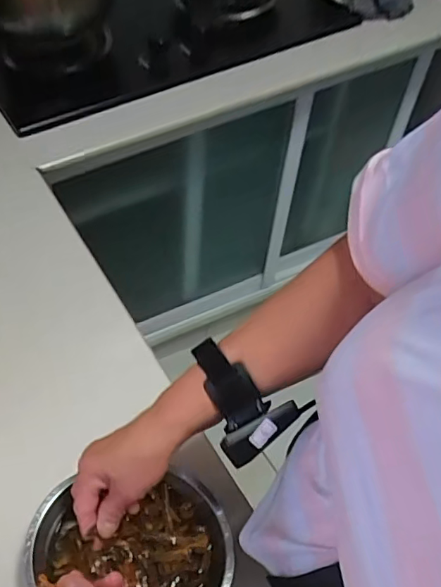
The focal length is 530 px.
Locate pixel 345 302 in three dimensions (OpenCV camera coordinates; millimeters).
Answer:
(91, 14, 436)

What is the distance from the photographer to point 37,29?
105.9 cm

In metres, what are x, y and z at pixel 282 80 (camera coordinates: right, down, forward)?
(0.097, -0.372, 1.173)

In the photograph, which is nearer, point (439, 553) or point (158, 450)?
point (439, 553)

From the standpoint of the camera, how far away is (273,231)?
4.923 feet

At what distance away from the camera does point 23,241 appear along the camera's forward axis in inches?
32.51

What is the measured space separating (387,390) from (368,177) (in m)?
0.19

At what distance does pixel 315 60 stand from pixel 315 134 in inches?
8.36

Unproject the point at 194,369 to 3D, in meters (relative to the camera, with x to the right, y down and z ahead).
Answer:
(-0.024, 0.067, 0.445)

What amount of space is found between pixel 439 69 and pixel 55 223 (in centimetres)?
106.7

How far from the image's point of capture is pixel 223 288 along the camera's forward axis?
5.095 feet

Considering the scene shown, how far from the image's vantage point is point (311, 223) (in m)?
1.58

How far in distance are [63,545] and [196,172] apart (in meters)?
0.98

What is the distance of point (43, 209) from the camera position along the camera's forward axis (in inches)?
34.43

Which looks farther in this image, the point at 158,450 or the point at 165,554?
the point at 165,554

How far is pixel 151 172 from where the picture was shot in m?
1.19

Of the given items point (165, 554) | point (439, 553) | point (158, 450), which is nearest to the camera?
point (439, 553)

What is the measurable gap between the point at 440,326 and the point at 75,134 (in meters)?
0.85

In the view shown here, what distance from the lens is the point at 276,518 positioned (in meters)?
0.44

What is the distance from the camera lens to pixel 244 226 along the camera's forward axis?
1.51 metres

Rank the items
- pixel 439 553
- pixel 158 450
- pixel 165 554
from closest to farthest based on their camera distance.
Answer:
pixel 439 553
pixel 158 450
pixel 165 554

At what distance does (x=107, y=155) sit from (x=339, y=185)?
73.1 centimetres
